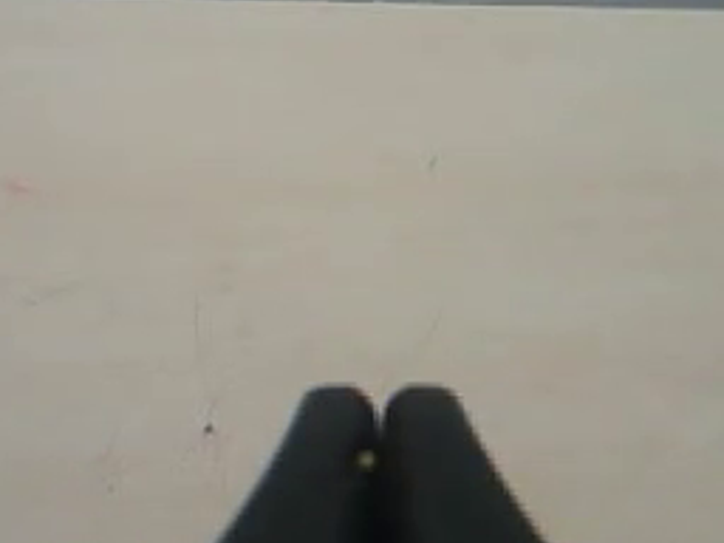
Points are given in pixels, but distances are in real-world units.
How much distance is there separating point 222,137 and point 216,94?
38mm

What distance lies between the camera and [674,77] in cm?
66.2

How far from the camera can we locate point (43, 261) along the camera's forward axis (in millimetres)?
487

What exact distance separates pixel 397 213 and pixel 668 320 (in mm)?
110

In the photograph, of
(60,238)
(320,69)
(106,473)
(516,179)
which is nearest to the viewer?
(106,473)

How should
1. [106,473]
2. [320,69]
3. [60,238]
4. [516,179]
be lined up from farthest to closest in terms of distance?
[320,69], [516,179], [60,238], [106,473]

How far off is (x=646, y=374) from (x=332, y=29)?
0.279m

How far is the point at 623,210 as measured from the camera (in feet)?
1.813

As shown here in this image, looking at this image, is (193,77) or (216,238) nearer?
(216,238)

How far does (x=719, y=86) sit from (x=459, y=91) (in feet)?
0.429

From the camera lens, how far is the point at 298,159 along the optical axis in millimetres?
563

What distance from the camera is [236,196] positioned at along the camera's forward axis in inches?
21.01

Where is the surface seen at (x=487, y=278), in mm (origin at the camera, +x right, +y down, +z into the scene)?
(45, 2, 504)

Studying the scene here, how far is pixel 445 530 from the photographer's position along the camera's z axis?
0.093m

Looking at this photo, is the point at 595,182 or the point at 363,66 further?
the point at 363,66

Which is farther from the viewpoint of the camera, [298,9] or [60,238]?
[298,9]

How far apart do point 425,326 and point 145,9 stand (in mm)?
275

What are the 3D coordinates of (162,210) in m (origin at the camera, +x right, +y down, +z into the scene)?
(-0.075, -0.023, 0.521)

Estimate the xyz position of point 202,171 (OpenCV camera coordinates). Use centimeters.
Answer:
(-6.3, -4.0, 54.8)

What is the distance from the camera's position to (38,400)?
0.427 meters

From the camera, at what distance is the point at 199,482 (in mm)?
404

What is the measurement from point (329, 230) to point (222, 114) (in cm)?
9.8

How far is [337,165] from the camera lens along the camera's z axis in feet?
1.842
